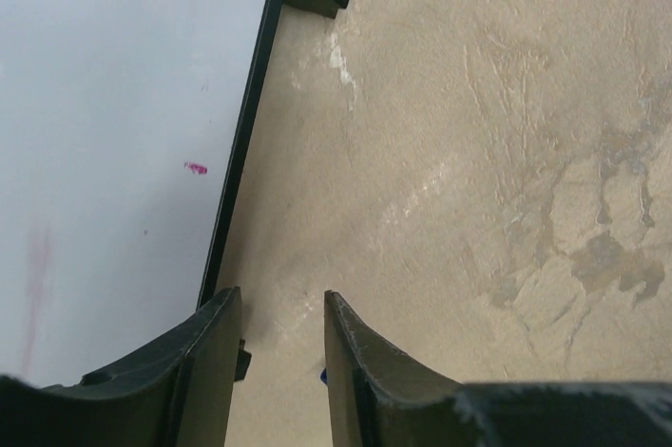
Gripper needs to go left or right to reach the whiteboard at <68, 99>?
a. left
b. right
a
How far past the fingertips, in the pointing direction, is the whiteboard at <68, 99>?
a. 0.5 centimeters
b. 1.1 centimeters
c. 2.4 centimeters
c
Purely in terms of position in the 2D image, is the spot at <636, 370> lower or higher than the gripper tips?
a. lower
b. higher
a
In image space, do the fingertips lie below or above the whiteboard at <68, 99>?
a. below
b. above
a
